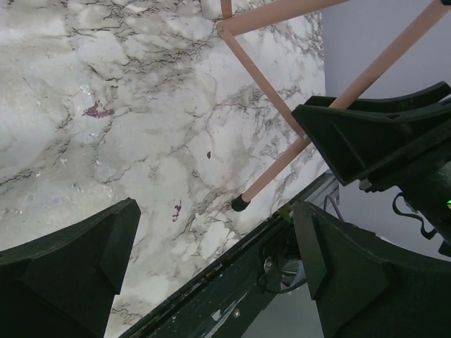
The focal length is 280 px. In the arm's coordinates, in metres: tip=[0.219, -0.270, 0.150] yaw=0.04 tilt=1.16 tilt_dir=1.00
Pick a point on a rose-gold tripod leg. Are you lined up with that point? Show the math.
Rose-gold tripod leg: pixel (414, 33)
Going straight down, the gripper lands at: (90, 192)
Gap right in the picture ≈ 0.135 m
Gap up in the picture ≈ 0.121 m
Picture right, in the arm's axes = (cos(yaw), sin(yaw)) = (cos(0.04), sin(0.04)) = (0.999, 0.040)
Picture up, in the arm's axes = (-sin(yaw), cos(yaw)) = (-0.040, 0.999)
Move = gap right × picture right + gap up × picture up = 0.135 × (0.999, 0.040) + 0.121 × (-0.040, 0.999) = (0.130, 0.126) m
Target = tip + move = (0.219, -0.270) + (0.130, 0.126) = (0.349, -0.144) m
Distance to move = √(0.130² + 0.126²) = 0.181 m
Lined up (within 0.02 m)? 0.181 ≥ 0.02, so no
